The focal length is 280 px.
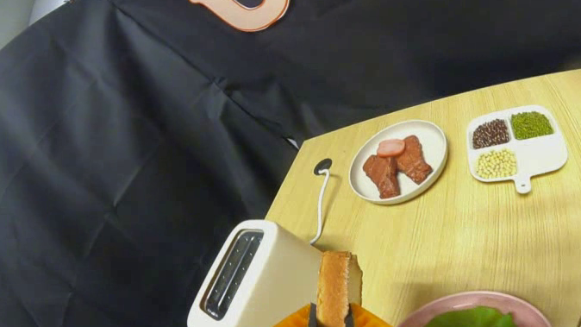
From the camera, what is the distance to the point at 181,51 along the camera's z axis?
0.99m

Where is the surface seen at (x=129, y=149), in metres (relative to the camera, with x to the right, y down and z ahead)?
(-0.554, -0.068, 0.861)

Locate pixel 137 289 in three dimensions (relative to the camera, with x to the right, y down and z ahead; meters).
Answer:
(-0.525, 0.446, 0.746)

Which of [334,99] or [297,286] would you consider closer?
[297,286]

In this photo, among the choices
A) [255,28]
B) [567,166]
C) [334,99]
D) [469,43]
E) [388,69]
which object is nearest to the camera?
[567,166]

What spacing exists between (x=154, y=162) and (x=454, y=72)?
0.96 m

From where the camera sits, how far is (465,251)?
305mm

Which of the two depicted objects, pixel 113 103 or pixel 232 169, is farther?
pixel 232 169

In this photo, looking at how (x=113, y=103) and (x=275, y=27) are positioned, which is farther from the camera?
(x=113, y=103)

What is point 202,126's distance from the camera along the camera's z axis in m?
1.03

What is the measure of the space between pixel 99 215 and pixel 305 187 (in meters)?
0.67

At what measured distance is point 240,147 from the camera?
1.09m

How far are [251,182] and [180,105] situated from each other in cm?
43.9

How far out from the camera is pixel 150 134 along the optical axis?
919 mm

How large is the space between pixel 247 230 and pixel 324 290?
27.6cm

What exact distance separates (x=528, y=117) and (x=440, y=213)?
0.832ft

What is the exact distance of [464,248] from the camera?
31.0cm

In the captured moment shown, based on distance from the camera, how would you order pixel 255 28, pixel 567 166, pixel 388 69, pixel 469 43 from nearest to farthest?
pixel 567 166
pixel 469 43
pixel 388 69
pixel 255 28

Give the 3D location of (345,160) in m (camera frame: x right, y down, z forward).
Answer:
(0.131, -0.008, 0.673)

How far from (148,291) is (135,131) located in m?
0.61

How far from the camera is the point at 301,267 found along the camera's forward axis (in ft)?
1.16

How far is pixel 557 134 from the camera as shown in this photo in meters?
0.28

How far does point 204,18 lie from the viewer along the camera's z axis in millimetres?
807
